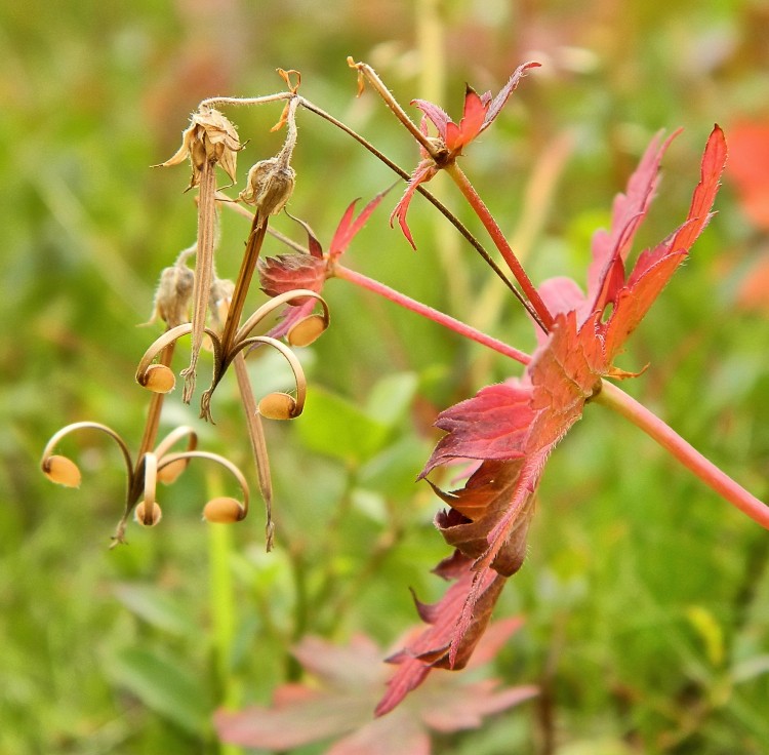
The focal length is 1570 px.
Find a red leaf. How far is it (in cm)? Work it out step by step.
Position in the image: (356, 703)
Endpoints: (214, 721), (534, 687)
Size in pixels = √((534 − 214)² + (721 − 687)²) = 322 px
Real size ≈ 4.4 cm
Distance from the camera = focal length × real size ÷ size in pixels = 1570 × 4.4 ÷ 322 = 21.5 cm
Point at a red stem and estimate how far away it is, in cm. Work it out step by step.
Position in the image: (430, 314)
Endpoints: (333, 269), (528, 361)
Size in pixels = √((528 − 333)² + (361 − 269)²) = 216 px
Real size ≈ 2.3 cm
Distance from the camera = focal length × real size ÷ size in pixels = 1570 × 2.3 ÷ 216 = 16.7 cm
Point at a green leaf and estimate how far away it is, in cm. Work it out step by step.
Position in the image: (163, 687)
Endpoints: (116, 653), (209, 719)
Size in pixels = √((209 − 116)² + (719 − 653)²) = 114 px
Real size ≈ 1.7 cm
Distance from the camera = focal length × real size ÷ size in pixels = 1570 × 1.7 ÷ 114 = 23.4 cm
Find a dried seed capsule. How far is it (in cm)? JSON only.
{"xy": [173, 295], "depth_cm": 17.3}
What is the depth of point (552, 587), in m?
0.26
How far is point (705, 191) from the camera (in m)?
0.16
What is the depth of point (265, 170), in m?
0.16
